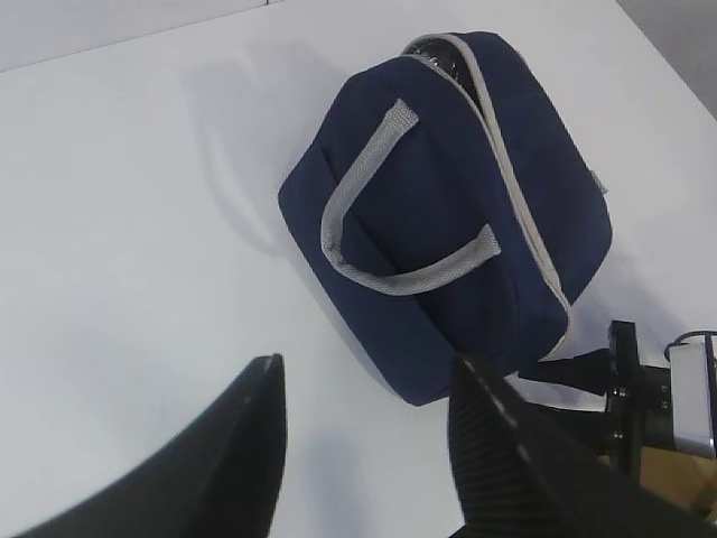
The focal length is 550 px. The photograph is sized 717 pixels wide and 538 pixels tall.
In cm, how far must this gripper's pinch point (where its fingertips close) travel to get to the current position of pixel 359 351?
39.1

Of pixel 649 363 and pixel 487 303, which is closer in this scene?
pixel 487 303

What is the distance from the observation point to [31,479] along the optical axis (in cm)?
41.2

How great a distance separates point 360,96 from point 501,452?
1.043 feet

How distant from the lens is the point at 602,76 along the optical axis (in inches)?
28.62

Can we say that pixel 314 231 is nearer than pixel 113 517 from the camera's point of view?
No

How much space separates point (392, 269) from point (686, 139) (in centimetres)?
53.0

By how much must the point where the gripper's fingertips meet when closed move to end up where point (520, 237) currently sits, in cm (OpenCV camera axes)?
(9.7, -4.0, 21.9)

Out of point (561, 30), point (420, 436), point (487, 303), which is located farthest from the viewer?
point (561, 30)

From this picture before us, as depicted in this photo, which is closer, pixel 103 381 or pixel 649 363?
pixel 103 381

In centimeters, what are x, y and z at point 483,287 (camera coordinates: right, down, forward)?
(8.1, 2.4, 35.9)

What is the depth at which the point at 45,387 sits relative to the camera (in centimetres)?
43.7

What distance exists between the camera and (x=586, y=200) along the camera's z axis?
1.271ft

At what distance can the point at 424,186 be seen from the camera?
36.6 centimetres

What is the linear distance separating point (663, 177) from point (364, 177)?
1.576 feet

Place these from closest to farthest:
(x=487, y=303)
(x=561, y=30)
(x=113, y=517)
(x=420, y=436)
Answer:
1. (x=113, y=517)
2. (x=487, y=303)
3. (x=420, y=436)
4. (x=561, y=30)

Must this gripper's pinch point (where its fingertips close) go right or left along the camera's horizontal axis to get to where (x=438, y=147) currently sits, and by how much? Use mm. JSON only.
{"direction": "right", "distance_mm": 48}

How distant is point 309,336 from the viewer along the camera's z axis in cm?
50.1

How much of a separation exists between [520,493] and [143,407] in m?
0.43

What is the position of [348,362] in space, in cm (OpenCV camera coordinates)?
(-0.9, 10.2, 50.1)

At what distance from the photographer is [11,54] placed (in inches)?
20.59

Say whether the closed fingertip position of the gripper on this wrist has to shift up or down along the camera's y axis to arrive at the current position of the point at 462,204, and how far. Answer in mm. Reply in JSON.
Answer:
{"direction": "up", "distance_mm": 61}

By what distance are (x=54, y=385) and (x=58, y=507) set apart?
9.0 cm

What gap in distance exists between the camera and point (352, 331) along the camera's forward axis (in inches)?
19.57

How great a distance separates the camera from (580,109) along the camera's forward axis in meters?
0.69

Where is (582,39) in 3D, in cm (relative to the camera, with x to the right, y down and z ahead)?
(30.0, -28.3, 74.6)

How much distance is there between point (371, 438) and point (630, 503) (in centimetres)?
43.5
